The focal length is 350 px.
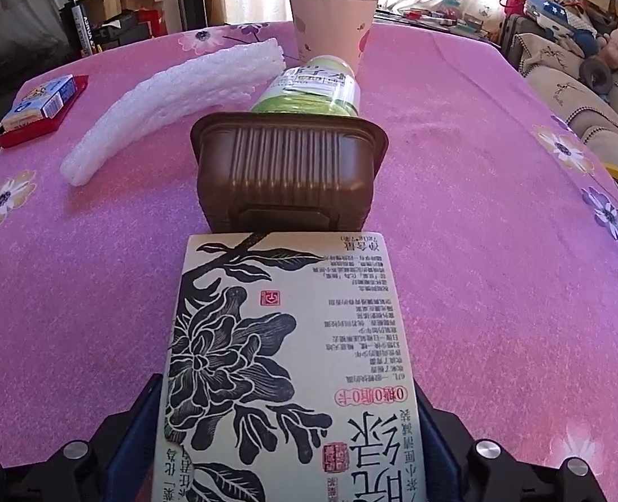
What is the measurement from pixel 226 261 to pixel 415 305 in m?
0.08

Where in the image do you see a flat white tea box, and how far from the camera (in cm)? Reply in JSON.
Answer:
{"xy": [288, 417], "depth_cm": 8.2}

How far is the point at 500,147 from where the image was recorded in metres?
0.23

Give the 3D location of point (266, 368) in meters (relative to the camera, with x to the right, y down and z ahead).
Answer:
(-0.011, 0.032, 0.090)

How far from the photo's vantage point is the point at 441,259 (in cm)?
15.8

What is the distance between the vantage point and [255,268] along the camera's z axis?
0.11 metres

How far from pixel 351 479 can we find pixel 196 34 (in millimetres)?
410

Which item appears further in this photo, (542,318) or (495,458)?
(542,318)

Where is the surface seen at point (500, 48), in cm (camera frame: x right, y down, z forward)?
(140.3, -149.7, 191.0)

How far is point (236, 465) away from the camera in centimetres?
7.3

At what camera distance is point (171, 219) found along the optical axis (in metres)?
0.17

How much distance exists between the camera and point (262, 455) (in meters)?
0.07

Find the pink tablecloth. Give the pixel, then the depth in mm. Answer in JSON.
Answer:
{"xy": [505, 270], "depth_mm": 157}

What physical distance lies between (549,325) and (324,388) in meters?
0.13

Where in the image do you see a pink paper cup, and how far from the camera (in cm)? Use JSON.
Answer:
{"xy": [331, 22], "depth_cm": 23.6}

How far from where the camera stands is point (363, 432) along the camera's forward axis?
80mm

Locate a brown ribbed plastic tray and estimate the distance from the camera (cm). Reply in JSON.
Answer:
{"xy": [286, 171], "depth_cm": 10.7}

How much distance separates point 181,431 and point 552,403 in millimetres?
147

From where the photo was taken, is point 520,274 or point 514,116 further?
point 514,116

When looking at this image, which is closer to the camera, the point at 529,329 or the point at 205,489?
the point at 205,489

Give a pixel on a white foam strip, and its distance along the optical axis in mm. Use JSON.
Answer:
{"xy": [177, 101], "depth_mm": 162}

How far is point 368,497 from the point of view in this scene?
0.228 feet
